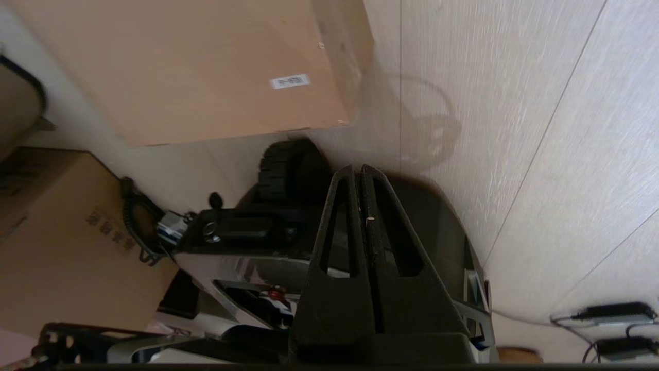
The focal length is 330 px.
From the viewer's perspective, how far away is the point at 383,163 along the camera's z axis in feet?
1.92

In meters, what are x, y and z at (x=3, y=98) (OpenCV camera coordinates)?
(-0.639, -0.173, 0.636)

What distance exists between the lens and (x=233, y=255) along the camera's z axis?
45.8cm

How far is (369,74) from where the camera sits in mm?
463

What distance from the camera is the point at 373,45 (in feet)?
1.40

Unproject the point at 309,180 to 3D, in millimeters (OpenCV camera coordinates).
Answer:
(-33, -11, 564)

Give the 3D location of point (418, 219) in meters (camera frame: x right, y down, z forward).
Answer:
(0.148, 0.055, 0.544)

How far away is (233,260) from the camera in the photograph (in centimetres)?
47.2

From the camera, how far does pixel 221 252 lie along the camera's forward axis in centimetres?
47.4

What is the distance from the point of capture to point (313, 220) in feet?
1.44

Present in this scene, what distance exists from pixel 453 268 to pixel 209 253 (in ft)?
1.23

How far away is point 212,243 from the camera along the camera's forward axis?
499 mm

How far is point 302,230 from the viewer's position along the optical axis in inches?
17.29

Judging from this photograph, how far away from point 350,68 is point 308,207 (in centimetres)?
20.0
